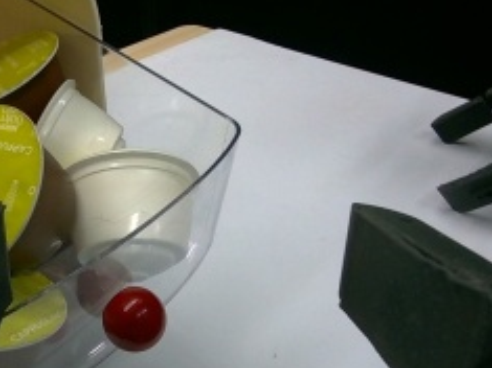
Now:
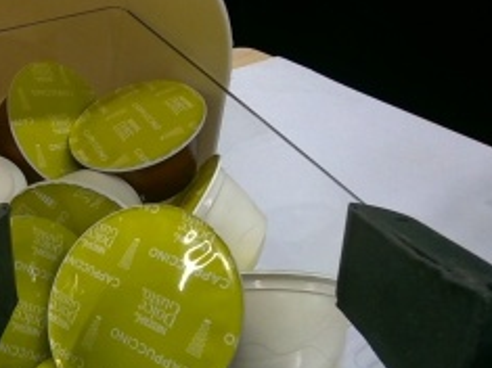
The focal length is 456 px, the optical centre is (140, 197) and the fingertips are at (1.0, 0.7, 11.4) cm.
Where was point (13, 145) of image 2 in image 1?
out of view
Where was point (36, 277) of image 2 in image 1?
out of view
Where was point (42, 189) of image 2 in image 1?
out of view
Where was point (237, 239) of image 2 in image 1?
[88, 141]
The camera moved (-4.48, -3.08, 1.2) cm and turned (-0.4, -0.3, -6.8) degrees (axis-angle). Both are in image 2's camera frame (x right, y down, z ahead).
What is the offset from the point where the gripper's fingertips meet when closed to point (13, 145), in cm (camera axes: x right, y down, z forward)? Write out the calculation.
Same point in image 1: out of view, so can't triangulate
Estimated depth ~ 16.5 cm
Right of the camera = (x - centre x) * depth / focal length = (13 - 140) * 16.5 / 456 = -4.6 cm
Down from the camera = (y - centre y) * depth / focal length = (145 - 197) * 16.5 / 456 = -1.9 cm
From the fingertips = (right, down, depth) - fingertips = (-4.6, -1.9, 16.5) - (1.0, 0.7, 11.4) = (-5.6, -2.6, 5.1) cm
Between the fingers? no
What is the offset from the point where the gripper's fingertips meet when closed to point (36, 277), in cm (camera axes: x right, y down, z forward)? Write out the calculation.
Same point in image 1: out of view, so can't triangulate
Estimated depth ~ 13.0 cm
Right of the camera = (x - centre x) * depth / focal length = (36 - 140) * 13.0 / 456 = -3.0 cm
Down from the camera = (y - centre y) * depth / focal length = (277 - 197) * 13.0 / 456 = 2.3 cm
From the fingertips = (right, down, depth) - fingertips = (-3.0, 2.3, 13.0) - (1.0, 0.7, 11.4) = (-4.0, 1.6, 1.6) cm
Between the fingers? no
